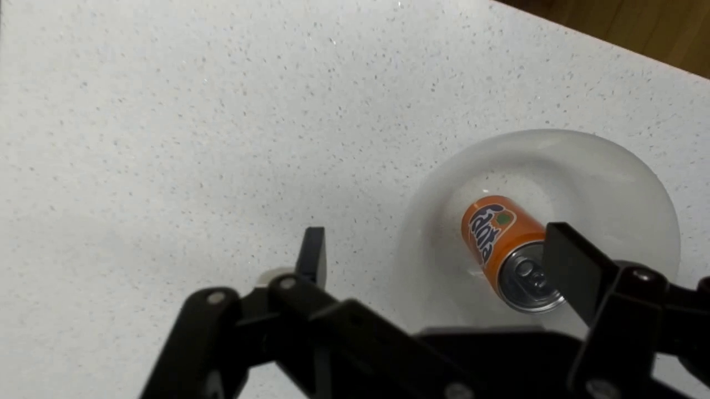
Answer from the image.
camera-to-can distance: 28.1 cm
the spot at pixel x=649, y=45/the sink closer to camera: Not in this picture
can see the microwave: No
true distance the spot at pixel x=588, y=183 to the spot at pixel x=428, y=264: 15.2 cm
